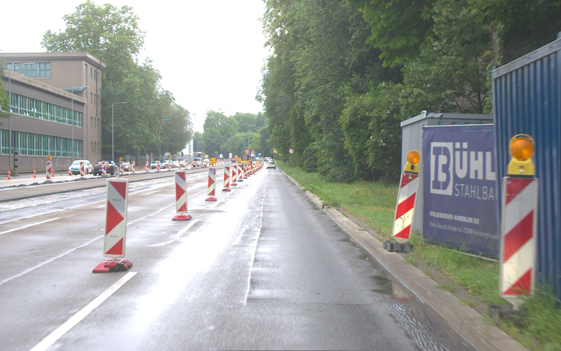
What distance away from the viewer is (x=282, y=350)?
814cm

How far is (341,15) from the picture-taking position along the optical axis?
194 ft

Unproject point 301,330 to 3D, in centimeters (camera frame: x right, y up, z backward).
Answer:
(20, -141, -900)

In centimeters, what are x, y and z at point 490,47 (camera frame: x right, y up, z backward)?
(487, 284, -2302)

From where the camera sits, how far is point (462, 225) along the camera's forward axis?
14.3 metres

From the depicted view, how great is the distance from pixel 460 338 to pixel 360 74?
44232 millimetres

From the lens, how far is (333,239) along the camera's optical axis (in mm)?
19053

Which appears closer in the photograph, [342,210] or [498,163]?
[498,163]

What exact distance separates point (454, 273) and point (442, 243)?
2.99 m

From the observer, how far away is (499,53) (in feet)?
69.2

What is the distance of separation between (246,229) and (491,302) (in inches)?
470

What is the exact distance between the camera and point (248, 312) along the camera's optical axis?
396 inches

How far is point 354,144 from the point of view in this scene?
52204 millimetres

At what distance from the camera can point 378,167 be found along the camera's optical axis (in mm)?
51304

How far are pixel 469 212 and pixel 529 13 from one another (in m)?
6.59

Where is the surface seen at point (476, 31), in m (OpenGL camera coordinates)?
(4.61, 3.26, -23.37)

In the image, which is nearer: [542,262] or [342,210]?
[542,262]

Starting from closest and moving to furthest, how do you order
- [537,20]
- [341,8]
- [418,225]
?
[418,225] → [537,20] → [341,8]

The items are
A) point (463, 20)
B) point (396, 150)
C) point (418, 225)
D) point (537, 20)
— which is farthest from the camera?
point (396, 150)

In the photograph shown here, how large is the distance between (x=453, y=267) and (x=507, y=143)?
6.93 feet

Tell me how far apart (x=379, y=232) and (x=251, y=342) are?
430 inches

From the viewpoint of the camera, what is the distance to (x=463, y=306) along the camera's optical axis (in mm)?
9593

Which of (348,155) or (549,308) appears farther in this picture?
(348,155)
